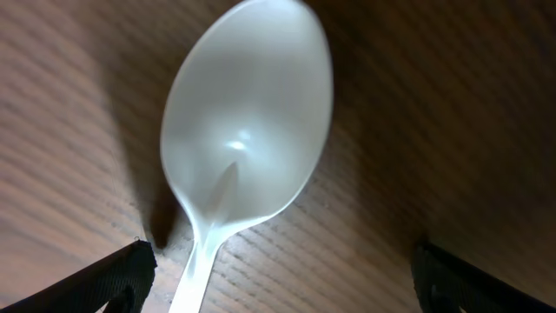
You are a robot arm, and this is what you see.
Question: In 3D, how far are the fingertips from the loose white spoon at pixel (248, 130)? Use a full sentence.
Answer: The loose white spoon at pixel (248, 130) is located 47 millimeters from the end effector's fingertips.

